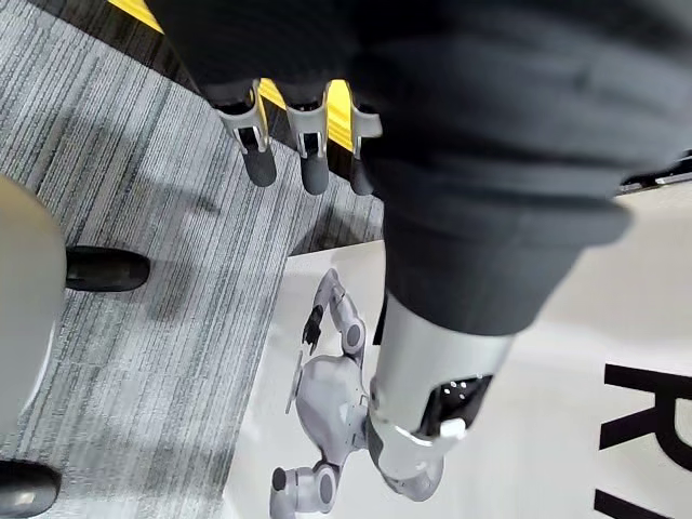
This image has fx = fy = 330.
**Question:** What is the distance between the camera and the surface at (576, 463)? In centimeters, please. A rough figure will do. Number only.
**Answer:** 19

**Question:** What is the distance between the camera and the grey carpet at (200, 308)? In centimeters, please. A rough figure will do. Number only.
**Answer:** 55

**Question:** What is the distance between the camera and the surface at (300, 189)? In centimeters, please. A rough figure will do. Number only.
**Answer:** 67

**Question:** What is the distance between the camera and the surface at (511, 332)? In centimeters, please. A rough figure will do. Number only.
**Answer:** 8

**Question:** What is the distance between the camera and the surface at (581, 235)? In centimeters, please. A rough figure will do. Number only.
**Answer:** 6

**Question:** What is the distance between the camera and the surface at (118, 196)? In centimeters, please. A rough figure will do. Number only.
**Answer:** 50

